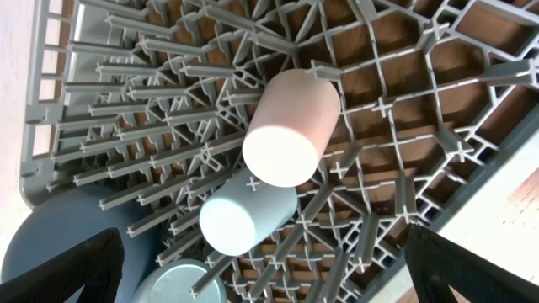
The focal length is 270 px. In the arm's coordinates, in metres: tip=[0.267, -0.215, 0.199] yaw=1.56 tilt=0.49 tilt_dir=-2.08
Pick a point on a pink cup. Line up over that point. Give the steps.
Pink cup: pixel (298, 109)
Where the gripper would land: (342, 162)
Gap right in the picture: about -0.029 m
Gap up in the picture: about 0.043 m
Picture right, in the arm's axes = (cos(yaw), sin(yaw)) = (cos(1.56), sin(1.56)) = (0.011, 1.000)
Picture up, in the arm's axes = (-sin(yaw), cos(yaw)) = (-1.000, 0.011)
Move = gap right * picture right + gap up * picture up = -0.029 * (0.011, 1.000) + 0.043 * (-1.000, 0.011) = (-0.043, -0.029) m
New position = tip + move = (0.267, -0.215) + (-0.043, -0.029) = (0.224, -0.244) m
Length of the move = sqrt((-0.043)^2 + (-0.029)^2) = 0.052 m
Lined up already (within 0.02 m)? 0.052 >= 0.02, so no
